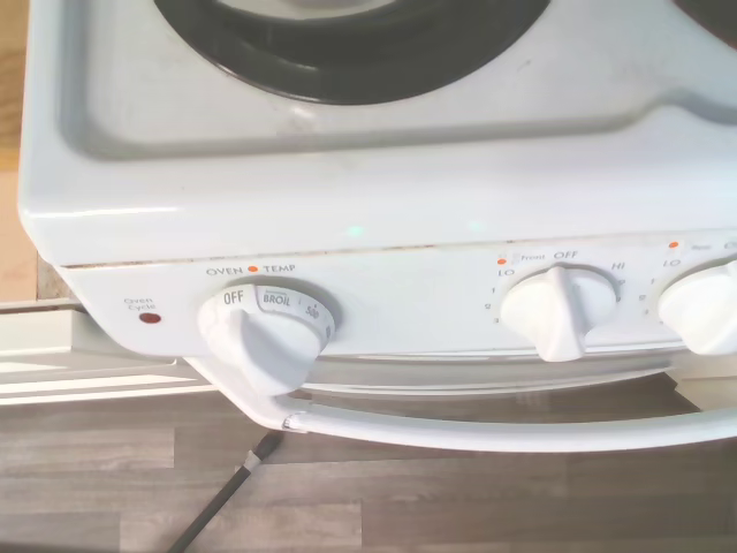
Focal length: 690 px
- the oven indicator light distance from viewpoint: 12.6 in
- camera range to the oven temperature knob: 11.6 in
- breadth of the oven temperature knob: 2.1 in
